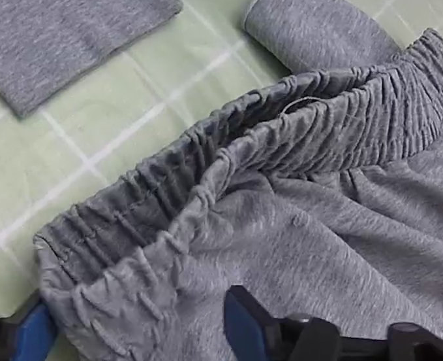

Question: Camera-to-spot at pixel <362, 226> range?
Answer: 8in

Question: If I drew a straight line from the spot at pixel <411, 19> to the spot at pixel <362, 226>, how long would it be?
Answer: 7in

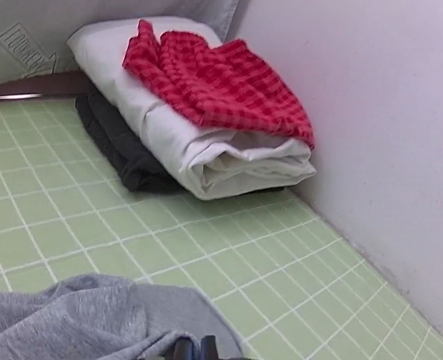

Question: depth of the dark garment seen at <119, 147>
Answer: 16in

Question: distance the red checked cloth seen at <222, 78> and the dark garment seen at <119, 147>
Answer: 5in

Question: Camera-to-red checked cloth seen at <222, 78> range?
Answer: 16in

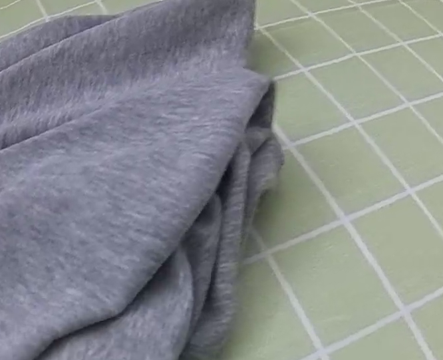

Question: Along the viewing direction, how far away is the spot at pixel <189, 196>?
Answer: 6in

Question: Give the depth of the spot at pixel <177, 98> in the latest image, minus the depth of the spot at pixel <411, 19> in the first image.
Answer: -5in

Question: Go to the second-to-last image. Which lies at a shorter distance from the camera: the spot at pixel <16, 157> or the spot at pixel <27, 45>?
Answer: the spot at pixel <16, 157>

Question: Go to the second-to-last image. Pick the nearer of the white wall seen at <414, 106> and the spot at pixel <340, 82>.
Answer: the white wall seen at <414, 106>

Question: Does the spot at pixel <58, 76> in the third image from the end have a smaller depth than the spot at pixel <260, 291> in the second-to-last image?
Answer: yes

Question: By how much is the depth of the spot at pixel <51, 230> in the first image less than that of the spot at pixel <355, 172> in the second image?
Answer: 13in

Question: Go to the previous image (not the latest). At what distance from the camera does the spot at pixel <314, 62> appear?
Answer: 21in

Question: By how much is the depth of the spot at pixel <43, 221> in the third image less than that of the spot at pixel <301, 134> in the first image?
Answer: 2in

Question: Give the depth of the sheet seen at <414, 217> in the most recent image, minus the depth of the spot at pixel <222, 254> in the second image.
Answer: -6in

